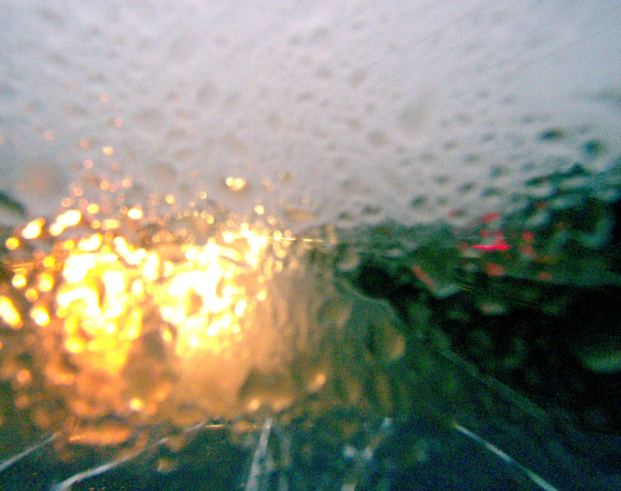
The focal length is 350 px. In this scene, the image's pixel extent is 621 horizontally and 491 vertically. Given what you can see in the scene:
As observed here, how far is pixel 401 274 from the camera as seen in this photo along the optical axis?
9.59 meters

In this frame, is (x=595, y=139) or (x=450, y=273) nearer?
(x=450, y=273)

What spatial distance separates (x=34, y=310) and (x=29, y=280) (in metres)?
9.04

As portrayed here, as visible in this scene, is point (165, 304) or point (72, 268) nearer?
point (165, 304)

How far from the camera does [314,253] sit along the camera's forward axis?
96.7ft

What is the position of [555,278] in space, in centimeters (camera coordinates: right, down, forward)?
(306, 41, 488)

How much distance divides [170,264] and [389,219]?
113 ft

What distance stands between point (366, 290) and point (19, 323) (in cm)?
856

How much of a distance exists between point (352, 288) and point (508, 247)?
33.1 ft

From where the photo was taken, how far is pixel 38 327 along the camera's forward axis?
21.4 ft

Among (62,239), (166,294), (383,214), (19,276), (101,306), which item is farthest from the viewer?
(62,239)

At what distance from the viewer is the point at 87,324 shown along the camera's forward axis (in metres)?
6.84

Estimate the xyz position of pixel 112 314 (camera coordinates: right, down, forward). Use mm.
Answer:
(-4605, 1597, 7788)

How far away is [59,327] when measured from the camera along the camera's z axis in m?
6.66

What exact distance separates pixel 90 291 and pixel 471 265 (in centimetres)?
1142

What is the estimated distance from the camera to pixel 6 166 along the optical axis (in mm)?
15368

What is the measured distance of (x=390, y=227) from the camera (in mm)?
51702

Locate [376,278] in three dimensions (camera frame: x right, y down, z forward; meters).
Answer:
(2.25, 1.15, 12.85)

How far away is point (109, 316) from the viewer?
758cm

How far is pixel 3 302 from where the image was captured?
9.41 meters

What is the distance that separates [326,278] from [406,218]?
131 feet

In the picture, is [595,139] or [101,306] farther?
[595,139]

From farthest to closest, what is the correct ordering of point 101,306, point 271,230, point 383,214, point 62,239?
point 62,239, point 383,214, point 101,306, point 271,230
